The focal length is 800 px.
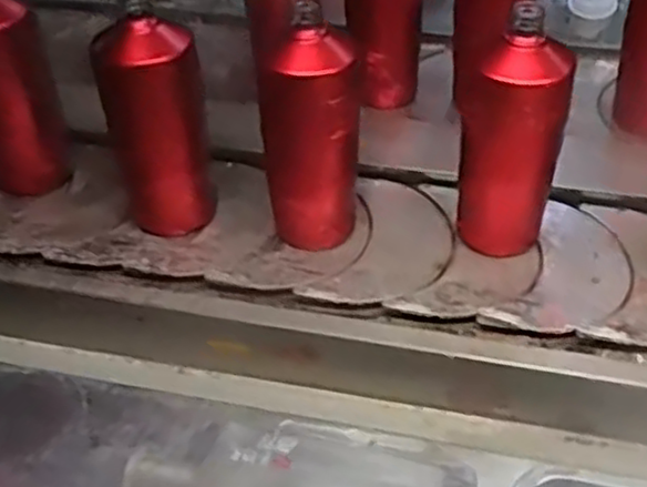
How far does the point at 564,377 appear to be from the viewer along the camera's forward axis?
592 mm

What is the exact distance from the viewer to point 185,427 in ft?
2.025

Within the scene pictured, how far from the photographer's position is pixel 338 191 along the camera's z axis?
707 mm

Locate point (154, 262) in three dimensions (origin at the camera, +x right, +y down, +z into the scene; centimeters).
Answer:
(-14.9, 1.7, 71.4)

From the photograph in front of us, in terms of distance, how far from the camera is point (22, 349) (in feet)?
2.416

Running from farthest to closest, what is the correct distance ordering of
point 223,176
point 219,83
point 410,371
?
point 219,83 → point 223,176 → point 410,371

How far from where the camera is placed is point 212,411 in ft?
2.077

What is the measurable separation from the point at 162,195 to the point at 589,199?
40.3 centimetres

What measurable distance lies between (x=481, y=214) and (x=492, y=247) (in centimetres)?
3.1

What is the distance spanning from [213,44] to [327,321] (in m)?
0.619

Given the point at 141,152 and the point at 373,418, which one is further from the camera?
the point at 141,152

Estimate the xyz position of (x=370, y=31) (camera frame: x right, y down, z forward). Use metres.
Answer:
(0.051, -0.229, 0.865)

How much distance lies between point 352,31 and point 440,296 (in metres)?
0.345

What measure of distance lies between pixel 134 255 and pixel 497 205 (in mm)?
324

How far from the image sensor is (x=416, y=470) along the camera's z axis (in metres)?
0.551

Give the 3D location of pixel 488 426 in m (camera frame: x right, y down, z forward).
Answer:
(0.130, 0.144, 0.626)

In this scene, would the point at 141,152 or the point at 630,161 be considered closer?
the point at 141,152

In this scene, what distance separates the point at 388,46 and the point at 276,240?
28.0 centimetres

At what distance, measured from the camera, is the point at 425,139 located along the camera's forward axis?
0.872m

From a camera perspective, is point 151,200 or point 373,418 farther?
point 151,200

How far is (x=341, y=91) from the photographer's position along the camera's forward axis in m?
0.636

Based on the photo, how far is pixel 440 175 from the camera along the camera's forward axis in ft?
2.697

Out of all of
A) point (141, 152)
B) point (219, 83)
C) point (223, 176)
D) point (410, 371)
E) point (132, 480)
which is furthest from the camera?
point (219, 83)
